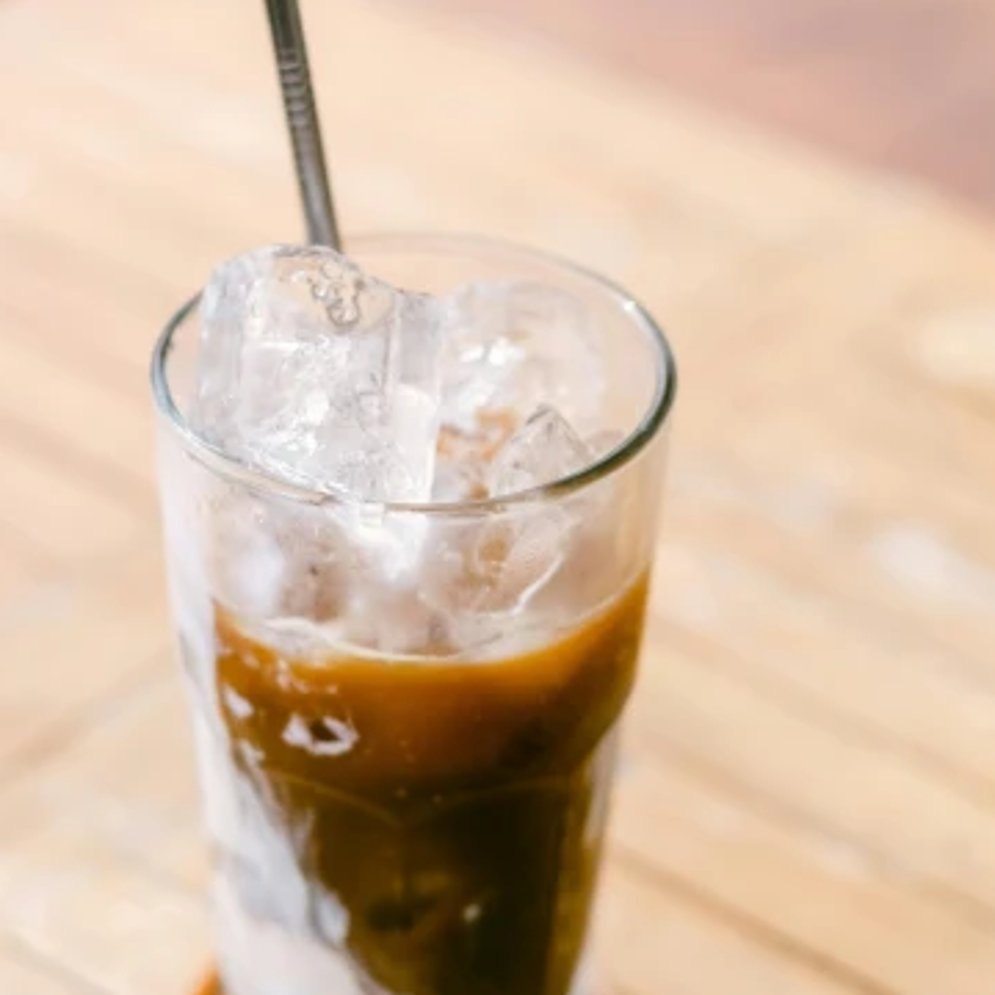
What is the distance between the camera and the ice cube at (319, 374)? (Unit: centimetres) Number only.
68.6

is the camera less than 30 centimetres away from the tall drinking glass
No

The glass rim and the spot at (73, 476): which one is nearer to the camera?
glass rim

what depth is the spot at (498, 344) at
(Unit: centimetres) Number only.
72.3

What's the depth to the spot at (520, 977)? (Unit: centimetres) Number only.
73.6

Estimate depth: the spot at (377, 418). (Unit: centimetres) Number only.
68.5

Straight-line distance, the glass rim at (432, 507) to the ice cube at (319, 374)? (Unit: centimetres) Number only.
4.1

